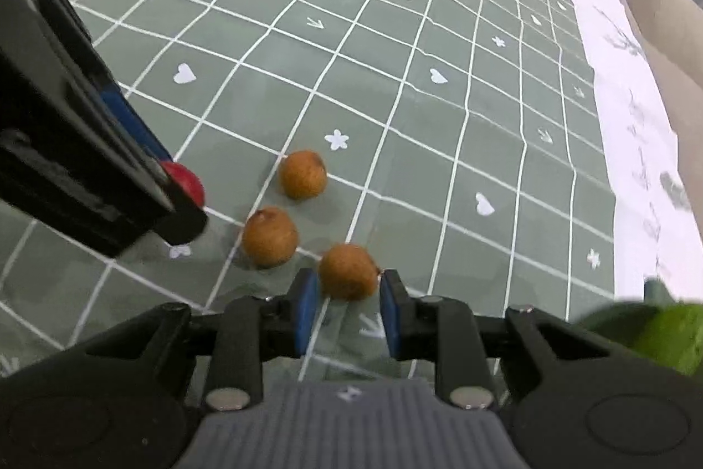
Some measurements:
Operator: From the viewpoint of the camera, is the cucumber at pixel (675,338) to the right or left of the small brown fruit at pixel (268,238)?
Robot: Right.
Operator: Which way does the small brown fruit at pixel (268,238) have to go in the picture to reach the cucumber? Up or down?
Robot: Down.
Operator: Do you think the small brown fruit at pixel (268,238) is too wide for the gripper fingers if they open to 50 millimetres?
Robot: No.
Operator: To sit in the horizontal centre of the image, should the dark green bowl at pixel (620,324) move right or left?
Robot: Left.
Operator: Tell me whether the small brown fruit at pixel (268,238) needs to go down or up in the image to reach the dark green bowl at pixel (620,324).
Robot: Down.
